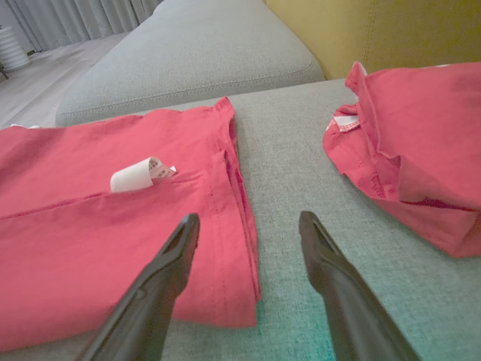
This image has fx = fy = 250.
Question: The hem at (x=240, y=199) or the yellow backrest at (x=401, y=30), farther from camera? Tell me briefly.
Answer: Probably the yellow backrest.

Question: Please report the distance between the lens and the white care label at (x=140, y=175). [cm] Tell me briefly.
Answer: Approximately 15.3 centimeters.

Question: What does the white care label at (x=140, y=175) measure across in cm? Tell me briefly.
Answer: About 1.6 centimeters, judging by the image.

